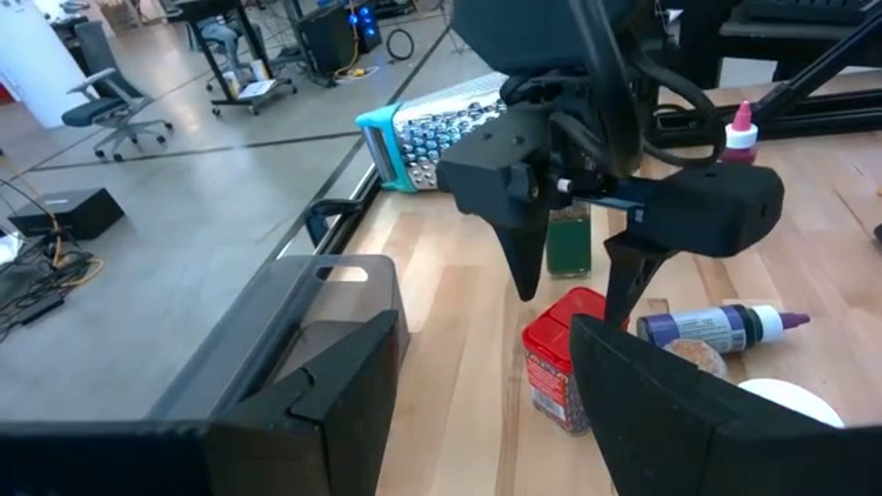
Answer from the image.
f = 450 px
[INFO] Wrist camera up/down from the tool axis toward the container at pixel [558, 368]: Down.
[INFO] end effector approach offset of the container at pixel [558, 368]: 14.1 cm.
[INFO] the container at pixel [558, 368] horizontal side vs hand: Right.
